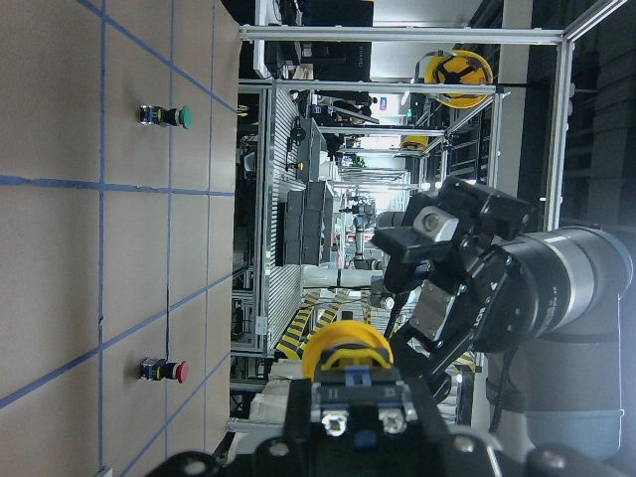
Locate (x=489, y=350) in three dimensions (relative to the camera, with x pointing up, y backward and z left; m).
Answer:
(-0.075, -0.305, -0.111)

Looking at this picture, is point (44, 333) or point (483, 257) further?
point (44, 333)

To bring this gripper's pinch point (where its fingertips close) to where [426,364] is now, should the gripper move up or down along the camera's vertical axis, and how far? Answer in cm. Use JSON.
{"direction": "down", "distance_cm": 2.4}

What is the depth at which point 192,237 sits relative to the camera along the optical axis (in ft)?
3.447

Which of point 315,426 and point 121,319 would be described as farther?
point 121,319

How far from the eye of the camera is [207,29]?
1.075 meters

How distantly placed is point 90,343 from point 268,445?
2.160ft

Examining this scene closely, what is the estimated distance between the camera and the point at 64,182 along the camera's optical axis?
59.5 cm

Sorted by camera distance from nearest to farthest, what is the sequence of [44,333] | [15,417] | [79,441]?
[15,417], [44,333], [79,441]

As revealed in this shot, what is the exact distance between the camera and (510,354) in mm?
376

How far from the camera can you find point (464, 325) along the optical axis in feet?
0.976

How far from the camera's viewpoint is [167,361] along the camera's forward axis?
94.4 cm

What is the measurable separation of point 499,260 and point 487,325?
0.044 metres

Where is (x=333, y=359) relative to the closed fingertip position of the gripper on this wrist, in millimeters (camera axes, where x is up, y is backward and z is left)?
(12, -17, 8)

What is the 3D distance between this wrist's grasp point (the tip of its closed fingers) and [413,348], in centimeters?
16.4

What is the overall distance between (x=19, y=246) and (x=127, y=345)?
311 millimetres

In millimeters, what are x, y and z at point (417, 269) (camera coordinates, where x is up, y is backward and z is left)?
(-21, -304, -63)

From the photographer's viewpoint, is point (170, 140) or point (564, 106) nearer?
point (170, 140)

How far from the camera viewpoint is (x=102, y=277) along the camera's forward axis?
69.5 cm

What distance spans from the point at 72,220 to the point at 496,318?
21.86 inches

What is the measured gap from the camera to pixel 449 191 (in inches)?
12.56

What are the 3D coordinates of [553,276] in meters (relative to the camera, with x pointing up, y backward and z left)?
(-0.026, -0.305, -0.153)

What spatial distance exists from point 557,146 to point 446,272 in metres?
1.099

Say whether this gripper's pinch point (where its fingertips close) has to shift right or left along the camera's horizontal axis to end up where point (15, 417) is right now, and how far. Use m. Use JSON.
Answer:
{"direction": "left", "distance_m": 0.367}

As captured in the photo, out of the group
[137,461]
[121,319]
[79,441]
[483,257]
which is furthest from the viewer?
[137,461]

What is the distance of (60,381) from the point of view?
0.608 metres

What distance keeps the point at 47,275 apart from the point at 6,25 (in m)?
0.288
